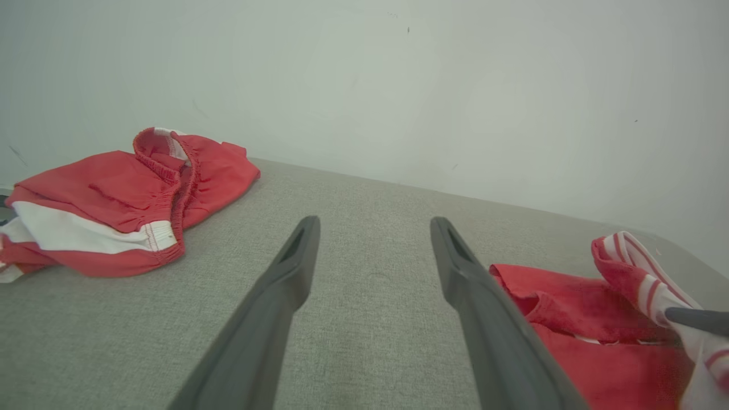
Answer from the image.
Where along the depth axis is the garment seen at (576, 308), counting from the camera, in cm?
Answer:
about 25.1 cm
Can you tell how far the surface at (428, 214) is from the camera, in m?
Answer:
about 0.382 m
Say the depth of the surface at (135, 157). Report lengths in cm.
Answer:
about 30.1 cm
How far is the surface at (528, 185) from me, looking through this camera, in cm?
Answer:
about 69.0 cm
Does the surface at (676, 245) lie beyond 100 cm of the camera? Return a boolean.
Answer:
false
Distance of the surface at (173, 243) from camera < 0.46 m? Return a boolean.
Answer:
true
